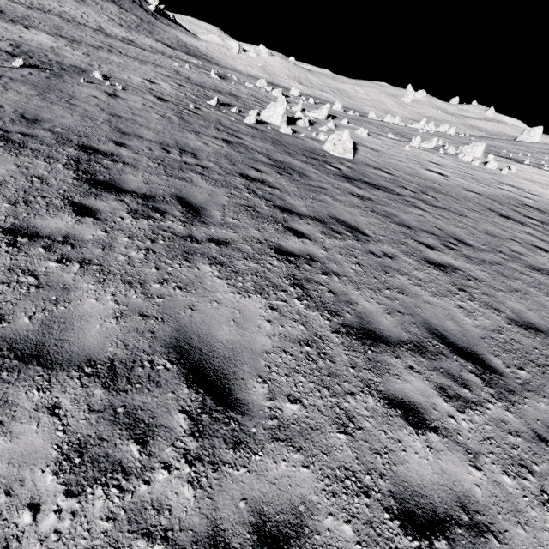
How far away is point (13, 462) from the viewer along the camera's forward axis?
79.1 inches

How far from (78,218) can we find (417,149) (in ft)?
84.0

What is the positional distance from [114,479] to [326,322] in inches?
118

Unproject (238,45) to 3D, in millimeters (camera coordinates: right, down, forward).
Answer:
(-9903, -62097, 74562)

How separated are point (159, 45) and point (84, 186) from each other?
57220 mm

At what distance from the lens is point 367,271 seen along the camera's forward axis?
5.74 m

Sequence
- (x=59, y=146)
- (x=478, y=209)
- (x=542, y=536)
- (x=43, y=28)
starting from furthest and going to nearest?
(x=43, y=28)
(x=478, y=209)
(x=59, y=146)
(x=542, y=536)

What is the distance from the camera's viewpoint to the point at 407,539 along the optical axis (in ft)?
7.51

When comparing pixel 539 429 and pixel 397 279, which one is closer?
pixel 539 429

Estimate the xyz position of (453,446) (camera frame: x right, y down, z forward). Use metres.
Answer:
(2.01, 1.93, 3.08)

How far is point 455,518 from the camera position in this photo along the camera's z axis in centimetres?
251

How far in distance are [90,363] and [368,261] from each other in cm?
532

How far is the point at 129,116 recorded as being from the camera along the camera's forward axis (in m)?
10.4

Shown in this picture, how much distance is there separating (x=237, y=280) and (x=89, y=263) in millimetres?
2058

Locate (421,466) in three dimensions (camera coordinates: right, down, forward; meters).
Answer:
(1.51, 1.96, 2.81)

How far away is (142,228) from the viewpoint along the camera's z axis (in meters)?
4.80

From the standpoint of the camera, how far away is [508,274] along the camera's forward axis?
760cm

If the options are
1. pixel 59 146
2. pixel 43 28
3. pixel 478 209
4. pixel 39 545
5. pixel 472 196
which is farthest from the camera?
pixel 43 28

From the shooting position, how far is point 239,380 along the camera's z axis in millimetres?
3018

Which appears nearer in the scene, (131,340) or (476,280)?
(131,340)

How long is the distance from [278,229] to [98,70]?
18235mm

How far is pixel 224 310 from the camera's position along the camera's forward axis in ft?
12.4

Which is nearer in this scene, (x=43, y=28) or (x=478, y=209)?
(x=478, y=209)
